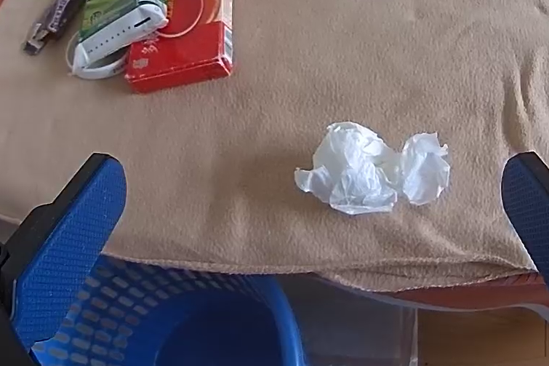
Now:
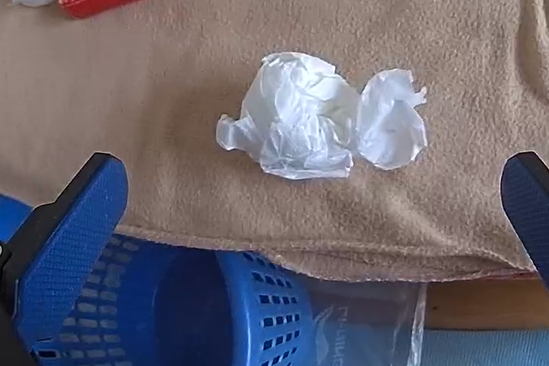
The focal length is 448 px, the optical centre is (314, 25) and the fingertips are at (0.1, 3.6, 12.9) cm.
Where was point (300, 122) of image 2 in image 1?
[363, 168]
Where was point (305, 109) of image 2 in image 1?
[365, 160]
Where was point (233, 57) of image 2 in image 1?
[289, 131]
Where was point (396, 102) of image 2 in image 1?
[428, 154]
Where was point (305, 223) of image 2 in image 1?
[358, 250]
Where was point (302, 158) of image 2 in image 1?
[362, 196]
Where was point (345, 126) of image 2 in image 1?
[393, 172]
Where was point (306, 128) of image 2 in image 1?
[367, 173]
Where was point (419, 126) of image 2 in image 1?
[445, 170]
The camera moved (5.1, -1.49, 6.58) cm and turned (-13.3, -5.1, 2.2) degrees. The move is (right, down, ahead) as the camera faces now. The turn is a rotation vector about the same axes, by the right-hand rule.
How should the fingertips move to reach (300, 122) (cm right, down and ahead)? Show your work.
Match in image 1: (363, 168)
Lens distortion: small
Corrected for the turn = (363, 168) rotated by (13.3, 5.1, -2.2) degrees = (404, 58)
Disparity in x = 404 - 300 = 104 px
Pixels from centre = 404 - 314 = 90 px
Depth = (focal length · move right - pixels from centre · move ahead) / disparity = (448 · 5.1 - 90 · 6.58) / 104 = (2284.8 - 592.2) / 104 = 1692.6 / 104 = 16.3 cm
Right of the camera = (x - centre x) · depth / focal length = (300 - 314) · 16.3 / 448 = -0.5 cm
Down from the camera = (y - centre y) · depth / focal length = (122 - 25) · 16.3 / 448 = 3.5 cm
Offset = (right, down, depth) - fingertips = (-0.5, 3.5, 16.3) - (0.1, 3.6, 12.9) = (-0.6, -0.1, 3.4) cm
Between the fingers? no
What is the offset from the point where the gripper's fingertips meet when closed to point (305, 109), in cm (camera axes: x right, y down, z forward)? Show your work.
Match in image 1: (365, 160)
Lens distortion: small
Corrected for the turn = (365, 160) rotated by (13.3, 5.1, -2.2) degrees = (406, 51)
Disparity in x = 406 - 305 = 101 px
Pixels from centre = 406 - 314 = 92 px
Depth = (focal length · move right - pixels from centre · move ahead) / disparity = (448 · 5.1 - 92 · 6.58) / 101 = (2284.8 - 605.36) / 101 = 1679.44 / 101 = 16.6 cm
Right of the camera = (x - centre x) · depth / focal length = (305 - 314) · 16.6 / 448 = -0.3 cm
Down from the camera = (y - centre y) · depth / focal length = (109 - 25) · 16.6 / 448 = 3.1 cm
Offset = (right, down, depth) - fingertips = (-0.3, 3.1, 16.6) - (0.1, 3.6, 12.9) = (-0.4, -0.5, 3.7) cm
Between the fingers? no
